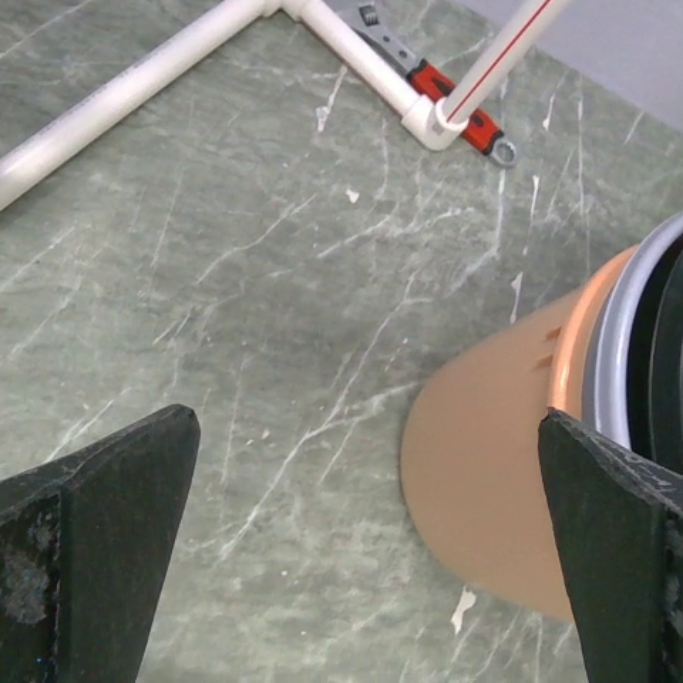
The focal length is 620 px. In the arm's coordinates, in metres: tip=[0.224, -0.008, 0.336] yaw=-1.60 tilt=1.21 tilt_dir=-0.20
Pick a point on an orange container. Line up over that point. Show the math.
Orange container: at (468, 448)
Spot straight below the gripper: (195, 487)
Offset right in the image ≈ 0.146 m
Offset up in the image ≈ 0.021 m
Image right, in the arm's axes = (cos(yaw), sin(yaw)) = (cos(-1.60), sin(-1.60)) = (-0.029, -1.000)
Image up, in the arm's axes = (-sin(yaw), cos(yaw)) = (1.000, -0.029)
Move = offset right × image right + offset up × image up = 0.146 × (-0.029, -1.000) + 0.021 × (1.000, -0.029) = (0.017, -0.147) m
New position = tip + move = (0.224, -0.008) + (0.017, -0.147) = (0.241, -0.155) m
Distance to move = √(0.017² + (-0.147)²) = 0.148 m
Lined up before the move (within 0.02 m)? 0.148 ≥ 0.02, so no
